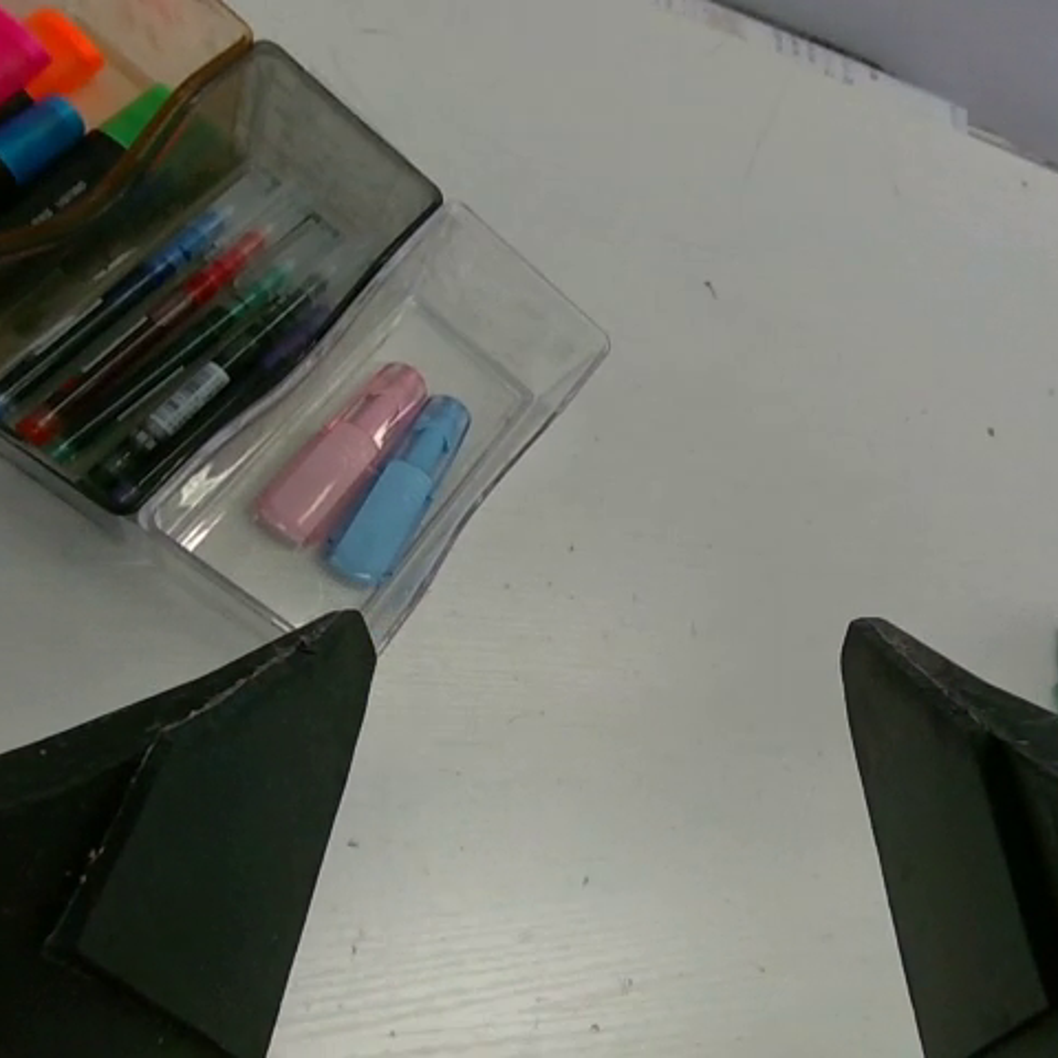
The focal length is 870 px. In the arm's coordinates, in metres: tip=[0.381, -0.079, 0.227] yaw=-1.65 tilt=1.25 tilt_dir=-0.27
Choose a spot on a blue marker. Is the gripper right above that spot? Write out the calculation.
Blue marker: pixel (402, 490)
Going straight down, the gripper lands at: (356, 732)
Offset right in the picture: about 0.004 m
Offset up in the picture: about 0.089 m
Picture right, in the arm's axes = (cos(yaw), sin(yaw)) = (cos(-1.65), sin(-1.65)) = (-0.079, -0.997)
Picture up, in the arm's axes = (-sin(yaw), cos(yaw)) = (0.997, -0.079)
Move = offset right * picture right + offset up * picture up = 0.004 * (-0.079, -0.997) + 0.089 * (0.997, -0.079) = (0.088, -0.011) m
Goal = tip + move = (0.381, -0.079) + (0.088, -0.011) = (0.469, -0.090) m
Distance to move = sqrt(0.088^2 + (-0.011)^2) = 0.089 m
Lined up (within 0.02 m)? 0.089 >= 0.02, so no
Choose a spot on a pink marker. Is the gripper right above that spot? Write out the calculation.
Pink marker: pixel (338, 452)
Going straight down, the gripper lands at: (356, 732)
Offset right in the picture: about -0.021 m
Offset up in the picture: about 0.101 m
Picture right, in the arm's axes = (cos(yaw), sin(yaw)) = (cos(-1.65), sin(-1.65)) = (-0.079, -0.997)
Picture up, in the arm's axes = (-sin(yaw), cos(yaw)) = (0.997, -0.079)
Move = offset right * picture right + offset up * picture up = -0.021 * (-0.079, -0.997) + 0.101 * (0.997, -0.079) = (0.102, 0.013) m
Goal = tip + move = (0.381, -0.079) + (0.102, 0.013) = (0.483, -0.066) m
Distance to move = sqrt(0.102^2 + 0.013^2) = 0.103 m
Lined up (within 0.02 m)? 0.103 >= 0.02, so no
